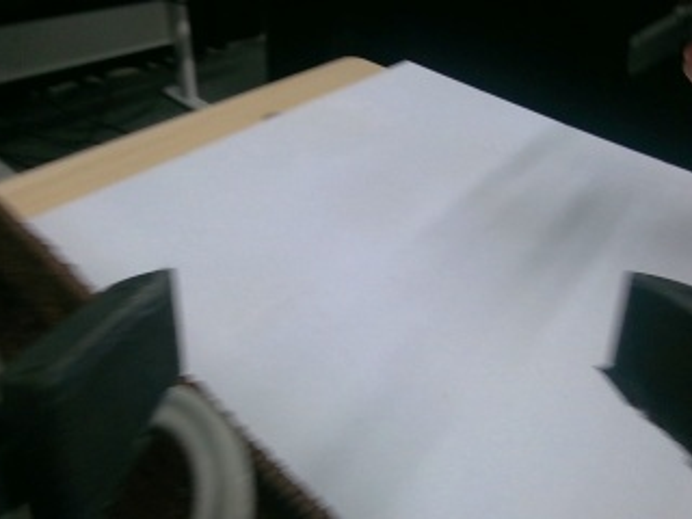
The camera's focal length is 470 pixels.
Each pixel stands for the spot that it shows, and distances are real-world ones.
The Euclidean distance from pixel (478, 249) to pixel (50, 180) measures 0.41 m.
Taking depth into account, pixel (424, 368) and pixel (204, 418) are 0.19 m apart.
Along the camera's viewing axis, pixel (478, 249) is 0.41 m out.
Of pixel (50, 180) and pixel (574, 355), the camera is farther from pixel (50, 180).
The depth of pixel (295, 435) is 0.27 m.
